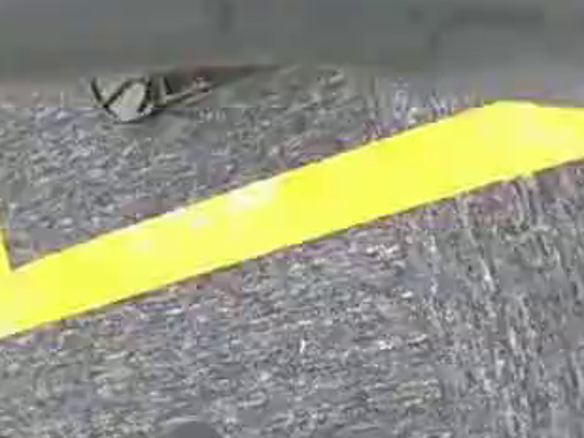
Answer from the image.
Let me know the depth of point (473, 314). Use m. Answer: That's 0.677m.
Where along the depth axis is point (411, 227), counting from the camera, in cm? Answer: 69.7cm.
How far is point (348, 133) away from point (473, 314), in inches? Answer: Looks like 7.5in.
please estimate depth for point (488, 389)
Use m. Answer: Maybe 0.671m.
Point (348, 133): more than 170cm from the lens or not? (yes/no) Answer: No.
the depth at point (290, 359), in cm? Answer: The depth is 71.5cm.
